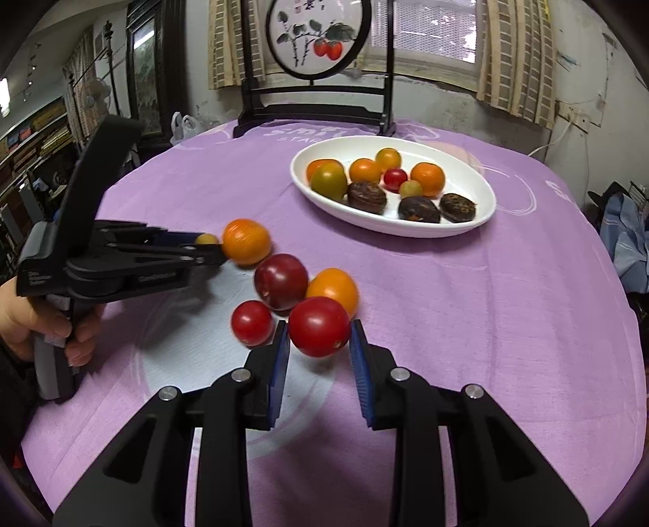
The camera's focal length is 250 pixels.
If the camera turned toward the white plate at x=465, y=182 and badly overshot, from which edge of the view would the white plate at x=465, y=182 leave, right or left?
left
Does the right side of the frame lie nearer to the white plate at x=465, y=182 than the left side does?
yes
